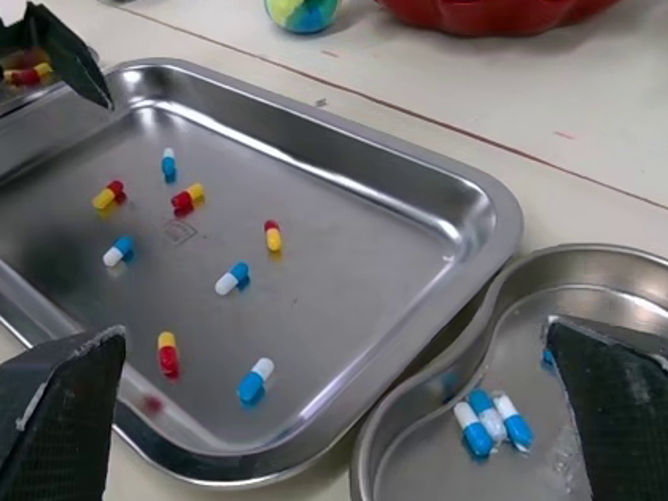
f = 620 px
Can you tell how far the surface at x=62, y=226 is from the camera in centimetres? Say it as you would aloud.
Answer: Thirty-four centimetres
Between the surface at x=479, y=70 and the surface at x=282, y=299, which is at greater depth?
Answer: The surface at x=479, y=70
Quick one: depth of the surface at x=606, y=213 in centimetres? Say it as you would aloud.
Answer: Thirty-two centimetres
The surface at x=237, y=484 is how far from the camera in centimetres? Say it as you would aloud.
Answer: Twenty centimetres
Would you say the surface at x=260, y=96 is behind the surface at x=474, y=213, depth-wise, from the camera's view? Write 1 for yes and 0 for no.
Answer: 1
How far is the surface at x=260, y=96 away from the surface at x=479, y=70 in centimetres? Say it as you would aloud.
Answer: Sixteen centimetres
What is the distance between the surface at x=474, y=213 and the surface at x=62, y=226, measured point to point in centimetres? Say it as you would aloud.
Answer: Twenty-two centimetres
